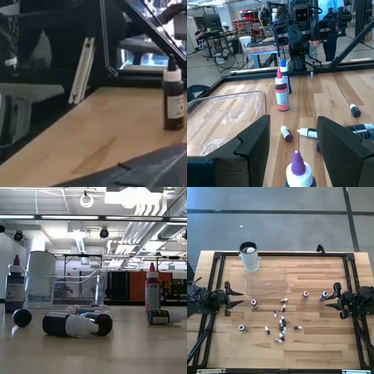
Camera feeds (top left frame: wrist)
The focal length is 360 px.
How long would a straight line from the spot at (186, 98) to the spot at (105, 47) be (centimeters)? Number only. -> 21.6
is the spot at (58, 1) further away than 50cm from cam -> Yes
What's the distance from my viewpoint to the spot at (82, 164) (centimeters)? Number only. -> 52.2
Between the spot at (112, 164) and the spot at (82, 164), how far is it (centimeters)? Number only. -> 4.2
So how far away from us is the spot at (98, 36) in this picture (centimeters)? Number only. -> 81.0
